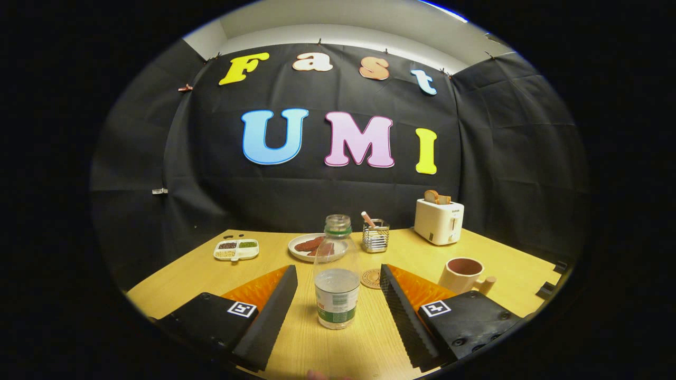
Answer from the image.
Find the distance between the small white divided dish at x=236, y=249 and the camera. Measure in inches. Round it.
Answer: 18 inches
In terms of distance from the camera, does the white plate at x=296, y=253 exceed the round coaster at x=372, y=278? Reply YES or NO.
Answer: YES
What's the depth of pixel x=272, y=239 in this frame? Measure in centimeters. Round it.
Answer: 61 centimeters
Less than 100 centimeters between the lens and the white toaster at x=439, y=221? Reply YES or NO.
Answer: YES
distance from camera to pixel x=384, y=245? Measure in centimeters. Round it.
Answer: 52 centimeters
